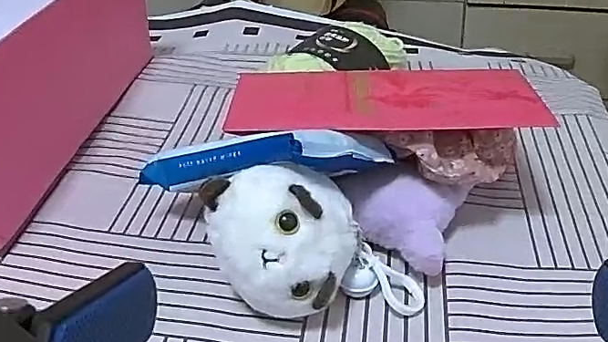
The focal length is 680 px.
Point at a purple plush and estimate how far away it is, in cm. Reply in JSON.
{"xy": [405, 212], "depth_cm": 36.0}
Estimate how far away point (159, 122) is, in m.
0.49
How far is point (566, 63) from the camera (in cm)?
130.4
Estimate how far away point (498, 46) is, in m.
1.29
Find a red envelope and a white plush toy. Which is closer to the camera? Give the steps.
Red envelope: at (354, 101), depth ~ 37.6 cm
White plush toy: at (288, 241), depth ~ 29.6 cm
Depths: 29.6 < 37.6
Closer to the camera: white plush toy
